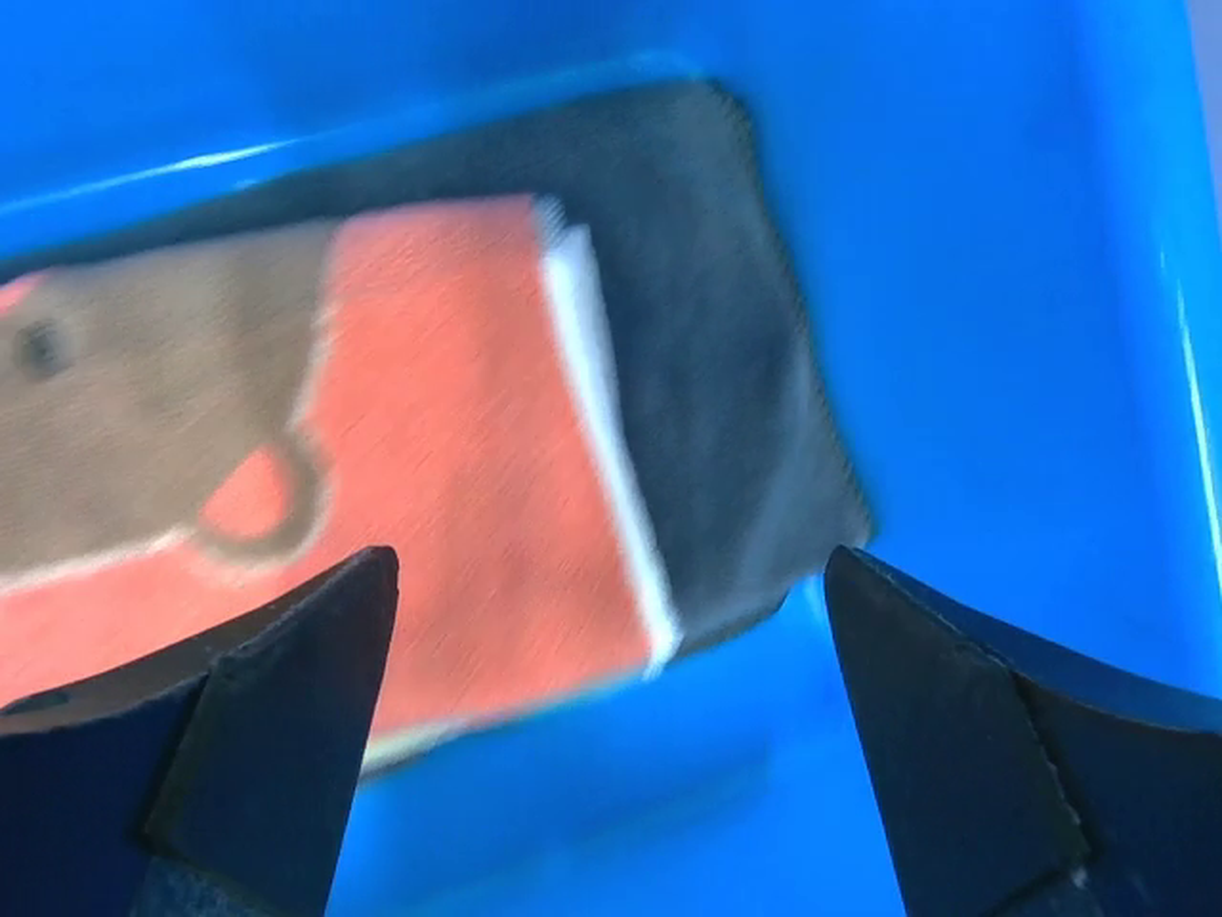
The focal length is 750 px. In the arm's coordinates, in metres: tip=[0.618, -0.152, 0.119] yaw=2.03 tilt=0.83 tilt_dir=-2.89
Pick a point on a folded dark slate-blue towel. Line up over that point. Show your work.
Folded dark slate-blue towel: pixel (745, 384)
Spot straight below the gripper: (578, 536)
Error right in the picture ≈ 0.058 m
Error up in the picture ≈ 0.040 m
Picture right, in the arm's axes = (cos(yaw), sin(yaw)) = (cos(2.03), sin(2.03)) = (-0.443, 0.896)
Picture up, in the arm's axes = (-sin(yaw), cos(yaw)) = (-0.896, -0.443)
Move = error right × picture right + error up × picture up = 0.058 × (-0.443, 0.896) + 0.040 × (-0.896, -0.443) = (-0.062, 0.034) m
Target = tip + move = (0.618, -0.152) + (-0.062, 0.034) = (0.556, -0.118) m
Length of the move = √((-0.062)² + 0.034²) = 0.071 m
Already lined up (within 0.02 m)? 0.071 ≥ 0.02, so no
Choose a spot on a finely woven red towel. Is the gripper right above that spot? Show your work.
Finely woven red towel: pixel (440, 480)
Spot straight below the gripper: (578, 536)
Error right in the picture ≈ -0.034 m
Error up in the picture ≈ 0.015 m
Picture right, in the arm's axes = (cos(yaw), sin(yaw)) = (cos(2.03), sin(2.03)) = (-0.443, 0.896)
Picture up, in the arm's axes = (-sin(yaw), cos(yaw)) = (-0.896, -0.443)
Move = error right × picture right + error up × picture up = -0.034 × (-0.443, 0.896) + 0.015 × (-0.896, -0.443) = (0.002, -0.037) m
Target = tip + move = (0.618, -0.152) + (0.002, -0.037) = (0.620, -0.189) m
Length of the move = √(0.002² + (-0.037)²) = 0.037 m
Lined up (within 0.02 m)? 0.037 ≥ 0.02, so no
